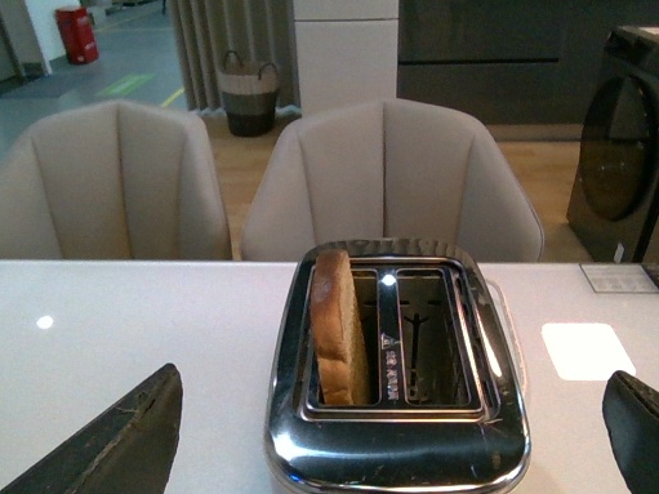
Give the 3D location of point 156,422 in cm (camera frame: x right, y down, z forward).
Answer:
(-2.9, 3.0, 8.6)

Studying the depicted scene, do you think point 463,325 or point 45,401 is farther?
point 45,401

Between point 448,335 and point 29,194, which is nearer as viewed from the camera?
point 448,335

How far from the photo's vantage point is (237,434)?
50.4 cm

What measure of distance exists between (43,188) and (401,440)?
913mm

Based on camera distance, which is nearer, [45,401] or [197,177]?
[45,401]

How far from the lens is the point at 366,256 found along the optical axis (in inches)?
16.52

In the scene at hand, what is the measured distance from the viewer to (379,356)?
12.64 inches

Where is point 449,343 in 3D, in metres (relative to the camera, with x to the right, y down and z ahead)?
(0.086, 0.070, 0.363)

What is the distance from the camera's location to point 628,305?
0.664 meters

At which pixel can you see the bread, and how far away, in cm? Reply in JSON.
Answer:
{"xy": [338, 328], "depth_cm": 29.7}

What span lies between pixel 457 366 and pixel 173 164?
73.5cm

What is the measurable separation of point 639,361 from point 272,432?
19.38 inches

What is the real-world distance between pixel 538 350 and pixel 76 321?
1.930 feet

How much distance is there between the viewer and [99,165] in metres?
0.962

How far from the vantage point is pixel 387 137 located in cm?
88.8

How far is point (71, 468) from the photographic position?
7.1 centimetres

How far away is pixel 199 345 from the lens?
62.9cm

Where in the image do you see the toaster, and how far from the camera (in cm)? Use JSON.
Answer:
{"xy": [396, 432], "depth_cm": 26.9}
